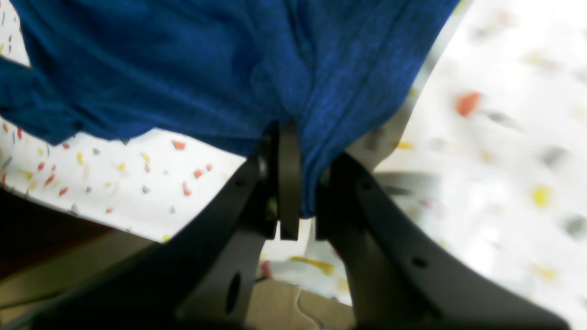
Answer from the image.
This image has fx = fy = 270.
**which is deeper point 451,129 or point 311,159**
Point 451,129

**Is point 534,181 out past 20 centimetres from the camera? (yes/no)**
No

**Now determine: point 267,142 or point 553,170, which is farther from the camera?**
Point 553,170

**Let me know the depth of point 536,21.**
About 11.8 centimetres

**Point 291,212 is how far from the camera?**
About 9.3 centimetres

